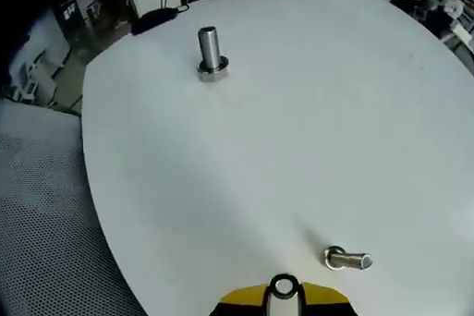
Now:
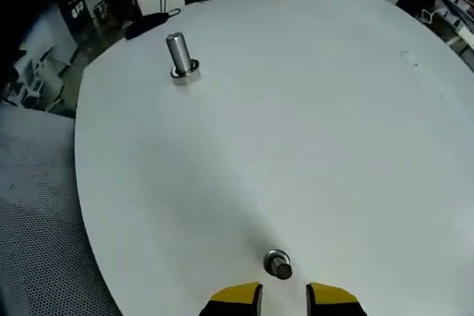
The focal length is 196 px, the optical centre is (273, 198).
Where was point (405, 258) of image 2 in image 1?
[424, 247]
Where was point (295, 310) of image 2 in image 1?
hidden
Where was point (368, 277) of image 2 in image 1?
[394, 267]
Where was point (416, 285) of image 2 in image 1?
[433, 272]
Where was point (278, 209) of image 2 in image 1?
[314, 204]
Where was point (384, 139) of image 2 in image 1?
[401, 137]
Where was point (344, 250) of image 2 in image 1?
[374, 242]
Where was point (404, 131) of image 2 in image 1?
[416, 130]
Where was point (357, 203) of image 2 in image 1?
[382, 197]
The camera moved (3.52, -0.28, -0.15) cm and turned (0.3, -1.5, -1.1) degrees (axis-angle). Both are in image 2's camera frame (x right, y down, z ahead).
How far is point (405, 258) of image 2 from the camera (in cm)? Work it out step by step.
In image 1: (424, 247)
Lens distortion: too large to triangulate
Estimated depth ≈ 16.6 cm
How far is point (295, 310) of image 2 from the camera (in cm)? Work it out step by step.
In image 1: hidden, so can't triangulate
Estimated depth ≈ 14.9 cm
